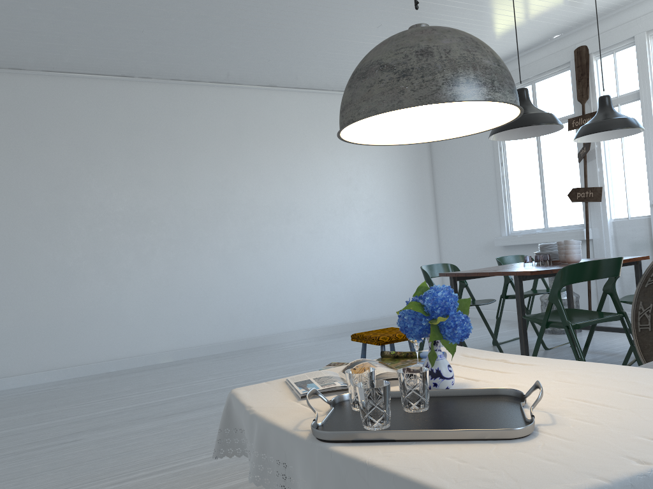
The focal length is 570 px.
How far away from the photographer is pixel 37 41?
19.2 feet

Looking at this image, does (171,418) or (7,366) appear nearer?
(171,418)

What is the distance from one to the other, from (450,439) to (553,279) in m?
5.94

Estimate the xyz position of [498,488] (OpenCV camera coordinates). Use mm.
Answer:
(337, 457, 1105)

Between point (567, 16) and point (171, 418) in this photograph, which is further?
point (567, 16)

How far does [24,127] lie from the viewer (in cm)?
661

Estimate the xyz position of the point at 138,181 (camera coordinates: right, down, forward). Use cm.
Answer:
(-240, -94, 720)

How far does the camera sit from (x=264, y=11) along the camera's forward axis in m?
5.66

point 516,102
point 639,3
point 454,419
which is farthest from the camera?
point 639,3

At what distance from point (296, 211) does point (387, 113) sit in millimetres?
6163

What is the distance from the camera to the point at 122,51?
20.8 ft

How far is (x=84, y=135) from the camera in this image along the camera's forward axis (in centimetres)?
692

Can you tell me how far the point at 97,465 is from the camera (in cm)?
356

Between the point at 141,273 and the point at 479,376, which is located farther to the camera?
the point at 141,273

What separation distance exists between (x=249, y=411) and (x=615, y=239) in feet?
20.1

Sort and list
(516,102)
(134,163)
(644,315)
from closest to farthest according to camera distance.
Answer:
1. (516,102)
2. (644,315)
3. (134,163)

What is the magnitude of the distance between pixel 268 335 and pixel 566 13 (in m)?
5.47

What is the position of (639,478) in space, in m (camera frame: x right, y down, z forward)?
(0.62, 0.44, 1.12)

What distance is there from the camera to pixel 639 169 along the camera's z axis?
642 cm

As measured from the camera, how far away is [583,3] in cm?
617

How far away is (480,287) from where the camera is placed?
8708mm

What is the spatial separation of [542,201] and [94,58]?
5887 millimetres

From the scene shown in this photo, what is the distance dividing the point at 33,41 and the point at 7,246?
228 cm
